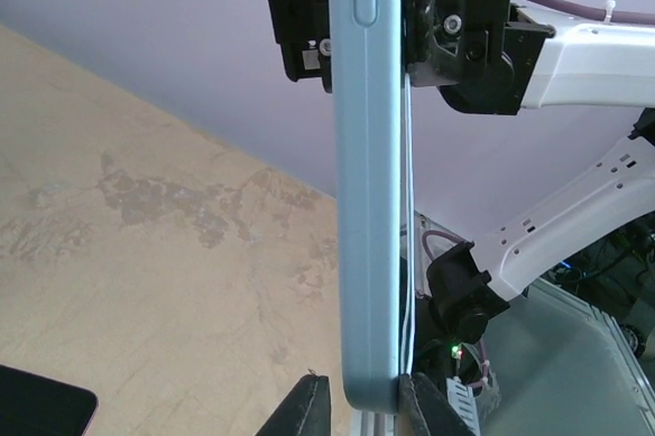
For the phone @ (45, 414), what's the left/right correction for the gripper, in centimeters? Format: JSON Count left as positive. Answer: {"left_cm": 21.8}
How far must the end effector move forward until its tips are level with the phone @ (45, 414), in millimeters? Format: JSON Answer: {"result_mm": 146}
